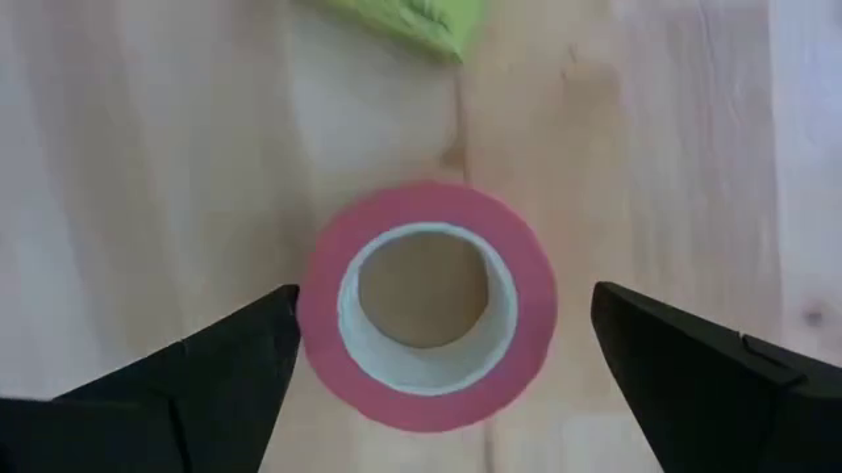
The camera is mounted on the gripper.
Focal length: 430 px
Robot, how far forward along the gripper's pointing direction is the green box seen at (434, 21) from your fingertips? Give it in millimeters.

23 mm

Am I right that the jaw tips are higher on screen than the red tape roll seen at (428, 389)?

yes

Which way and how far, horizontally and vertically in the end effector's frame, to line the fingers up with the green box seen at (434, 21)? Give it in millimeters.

left: 6 mm, then up: 69 mm

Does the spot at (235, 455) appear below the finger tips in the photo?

yes

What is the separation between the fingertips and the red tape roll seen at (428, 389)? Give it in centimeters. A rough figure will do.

2 cm

